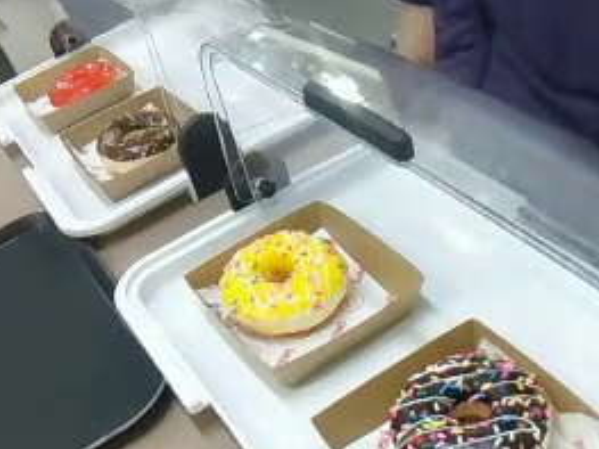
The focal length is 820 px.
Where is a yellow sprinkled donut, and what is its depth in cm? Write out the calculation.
Pixel: (288, 279)
Endpoints: (219, 282), (347, 282)
Size in the image = 347 - 219 = 128 px
Real size: about 9.5 cm
Depth = focal length * real size / size in the image = 820 * 9.5 / 128 = 60.9 cm
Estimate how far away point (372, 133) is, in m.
0.412
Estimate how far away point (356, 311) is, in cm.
58.9
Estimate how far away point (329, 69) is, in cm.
48.5
